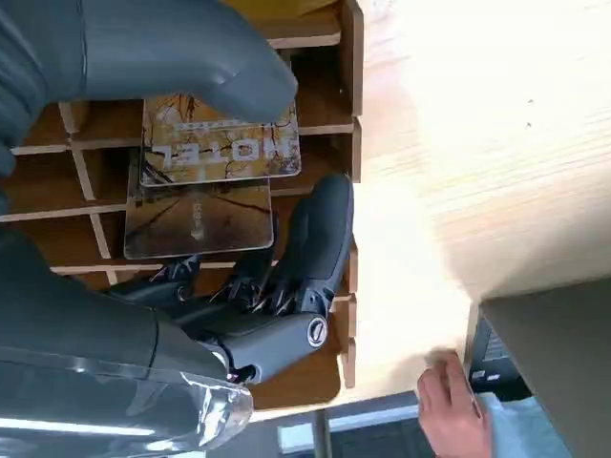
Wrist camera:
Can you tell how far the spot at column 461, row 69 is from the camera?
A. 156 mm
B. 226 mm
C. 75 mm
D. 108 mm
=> B. 226 mm
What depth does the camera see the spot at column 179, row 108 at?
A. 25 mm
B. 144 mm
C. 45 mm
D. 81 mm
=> B. 144 mm
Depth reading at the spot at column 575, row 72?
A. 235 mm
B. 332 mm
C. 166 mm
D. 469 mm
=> A. 235 mm
